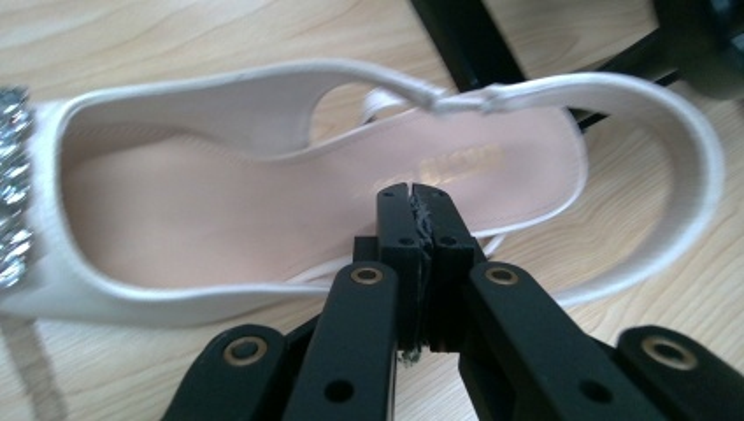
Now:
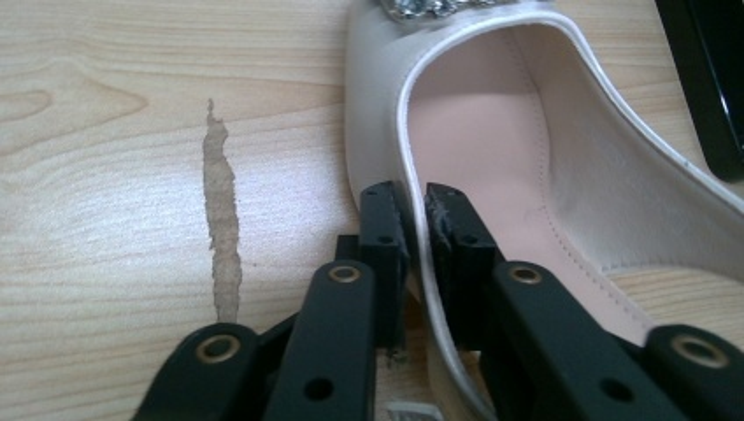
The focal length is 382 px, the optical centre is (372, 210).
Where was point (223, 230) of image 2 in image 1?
[40, 374]
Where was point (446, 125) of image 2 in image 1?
[240, 203]
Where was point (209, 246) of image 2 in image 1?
[23, 393]
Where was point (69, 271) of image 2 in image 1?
out of view
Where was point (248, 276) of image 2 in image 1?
[77, 406]
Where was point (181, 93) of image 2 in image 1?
out of view
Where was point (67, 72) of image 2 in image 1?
out of view
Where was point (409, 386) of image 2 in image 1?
out of view
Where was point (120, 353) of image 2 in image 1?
out of view
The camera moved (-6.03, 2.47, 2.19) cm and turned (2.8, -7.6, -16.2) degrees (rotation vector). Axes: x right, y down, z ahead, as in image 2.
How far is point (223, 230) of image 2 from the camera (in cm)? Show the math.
Match in image 1: (40, 374)
Lens distortion: small
Without the rotation = (40, 374) rotated by (-2.8, 7.6, 16.2) degrees = (85, 293)
Disparity in x = 85 - 223 = -138 px
Pixels from centre = 85 - 372 = -287 px
Depth = (focal length * move right - pixels from centre * move ahead) / disparity = (382 * (-6.03) - (-287) * 2.19) / (-138) = (-2303.46 - (-628.53)) / (-138) = -1674.93 / (-138) = 12.1 cm
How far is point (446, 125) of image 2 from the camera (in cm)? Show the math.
Match in image 1: (240, 203)
Lens distortion: small
Without the rotation = (240, 203) rotated by (-2.8, 7.6, 16.2) degrees = (298, 193)
Disparity in x = 298 - 446 = -148 px
Pixels from centre = 298 - 372 = -74 px
Depth = (focal length * move right - pixels from centre * move ahead) / disparity = (382 * (-6.03) - (-74) * 2.19) / (-148) = (-2303.46 - (-162.06)) / (-148) = -2141.4 / (-148) = 14.5 cm
